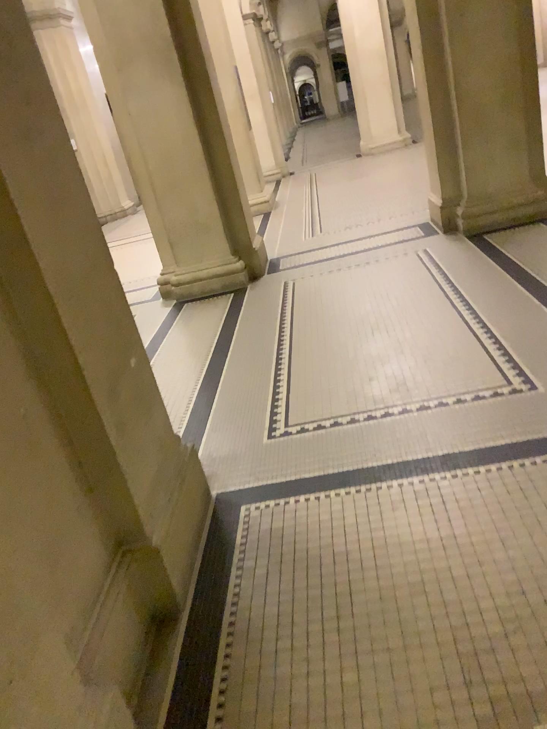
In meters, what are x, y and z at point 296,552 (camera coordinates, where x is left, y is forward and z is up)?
(-0.08, 2.05, -0.67)

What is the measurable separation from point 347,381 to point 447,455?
88cm

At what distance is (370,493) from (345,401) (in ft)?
2.50

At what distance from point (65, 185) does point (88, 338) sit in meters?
0.47

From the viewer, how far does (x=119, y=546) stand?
187cm

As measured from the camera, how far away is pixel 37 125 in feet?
5.49

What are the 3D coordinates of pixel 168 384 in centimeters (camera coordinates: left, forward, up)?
(63, 367, -17)

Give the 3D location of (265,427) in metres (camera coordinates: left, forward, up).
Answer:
(0.03, 2.92, -0.34)

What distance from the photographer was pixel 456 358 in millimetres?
3098

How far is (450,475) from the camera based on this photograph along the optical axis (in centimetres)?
225

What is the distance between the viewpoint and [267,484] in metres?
2.47

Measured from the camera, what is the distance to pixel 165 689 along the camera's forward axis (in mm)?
1659

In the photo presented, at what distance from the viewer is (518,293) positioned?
3.74 metres

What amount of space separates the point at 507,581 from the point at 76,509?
1.24 meters

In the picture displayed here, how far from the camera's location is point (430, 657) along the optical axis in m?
1.56

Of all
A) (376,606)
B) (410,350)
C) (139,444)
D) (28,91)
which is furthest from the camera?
(410,350)

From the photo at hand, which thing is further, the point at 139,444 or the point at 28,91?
the point at 139,444

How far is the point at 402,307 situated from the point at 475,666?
2744 millimetres

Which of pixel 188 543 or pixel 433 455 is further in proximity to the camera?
pixel 433 455

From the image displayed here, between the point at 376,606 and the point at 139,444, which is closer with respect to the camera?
the point at 376,606

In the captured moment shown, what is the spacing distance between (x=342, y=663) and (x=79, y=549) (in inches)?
30.3

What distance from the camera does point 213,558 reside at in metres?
2.13

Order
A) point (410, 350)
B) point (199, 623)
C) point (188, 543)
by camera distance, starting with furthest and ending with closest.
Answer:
point (410, 350) → point (188, 543) → point (199, 623)
